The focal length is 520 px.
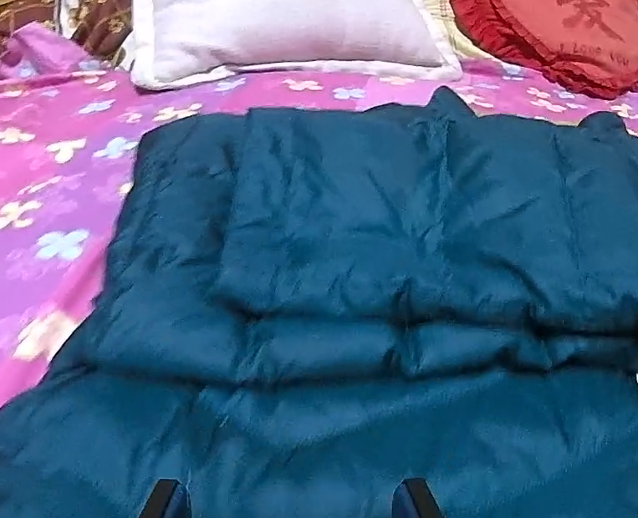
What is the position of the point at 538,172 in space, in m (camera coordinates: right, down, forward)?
(0.106, -0.046, 0.234)

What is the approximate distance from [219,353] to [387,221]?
0.092 m

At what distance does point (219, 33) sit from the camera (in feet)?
1.873

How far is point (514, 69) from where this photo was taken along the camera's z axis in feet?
2.466

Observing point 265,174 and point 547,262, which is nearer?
point 547,262

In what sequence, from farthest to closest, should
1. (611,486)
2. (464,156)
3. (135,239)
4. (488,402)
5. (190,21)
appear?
(190,21)
(464,156)
(135,239)
(488,402)
(611,486)

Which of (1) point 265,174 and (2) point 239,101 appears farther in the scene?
(2) point 239,101

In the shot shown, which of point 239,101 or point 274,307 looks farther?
point 239,101

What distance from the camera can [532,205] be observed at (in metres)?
0.218

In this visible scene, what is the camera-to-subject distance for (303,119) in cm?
27.0

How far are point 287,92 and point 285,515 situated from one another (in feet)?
1.525

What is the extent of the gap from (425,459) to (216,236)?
13.1 cm

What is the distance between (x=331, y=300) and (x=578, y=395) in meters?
0.109

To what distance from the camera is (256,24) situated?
57.9 centimetres

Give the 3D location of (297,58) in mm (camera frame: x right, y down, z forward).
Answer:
(-24, -252, 606)

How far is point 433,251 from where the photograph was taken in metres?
0.210

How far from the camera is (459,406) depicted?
0.182 metres

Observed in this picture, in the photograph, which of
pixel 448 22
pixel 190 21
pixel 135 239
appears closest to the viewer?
pixel 135 239

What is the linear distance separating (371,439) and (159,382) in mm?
83

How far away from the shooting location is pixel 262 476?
158 mm

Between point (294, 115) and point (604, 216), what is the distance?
0.164 meters

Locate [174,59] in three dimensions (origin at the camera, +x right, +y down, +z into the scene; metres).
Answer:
(-0.165, -0.242, 0.562)

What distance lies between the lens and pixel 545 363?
19.1 cm
